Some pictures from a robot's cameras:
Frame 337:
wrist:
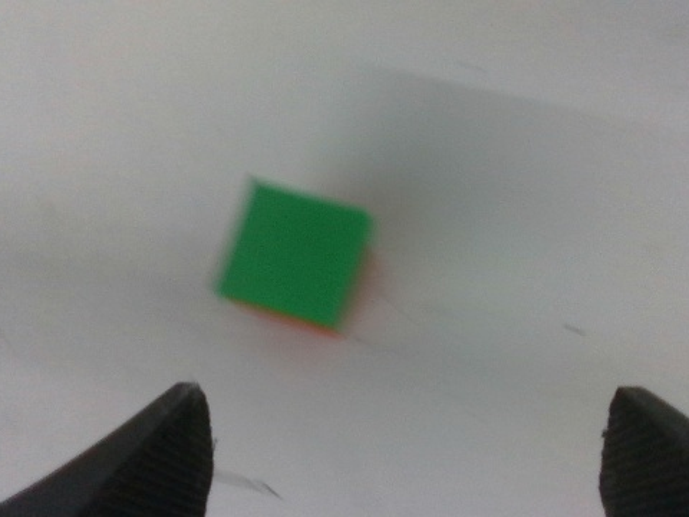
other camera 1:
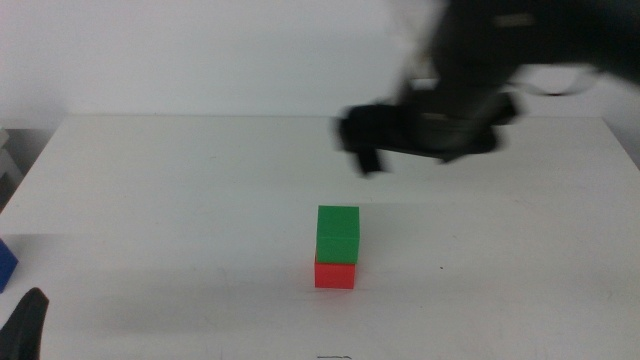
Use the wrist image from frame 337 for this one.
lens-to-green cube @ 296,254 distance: 26 centimeters.
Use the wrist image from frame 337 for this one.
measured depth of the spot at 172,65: 38 centimeters.
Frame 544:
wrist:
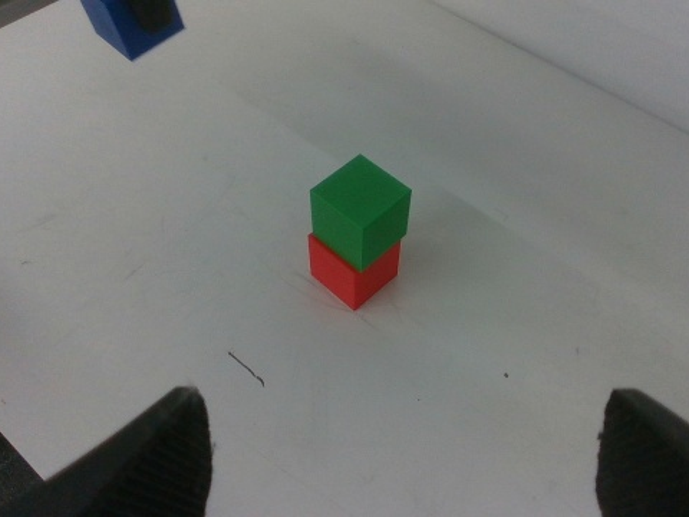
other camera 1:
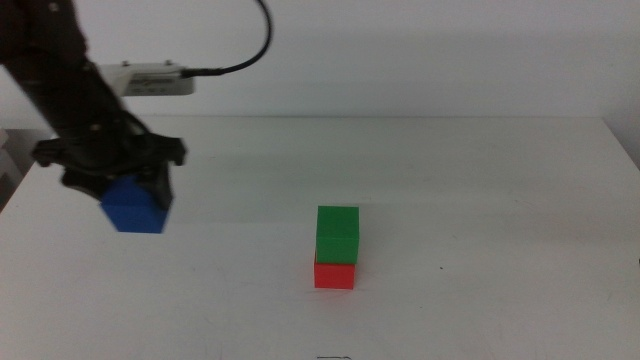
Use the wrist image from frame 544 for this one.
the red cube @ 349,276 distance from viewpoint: 48 centimeters.
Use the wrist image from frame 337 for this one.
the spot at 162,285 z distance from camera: 37 centimeters.
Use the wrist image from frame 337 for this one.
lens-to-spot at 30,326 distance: 37 centimeters.
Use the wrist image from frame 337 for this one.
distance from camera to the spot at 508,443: 35 centimeters.
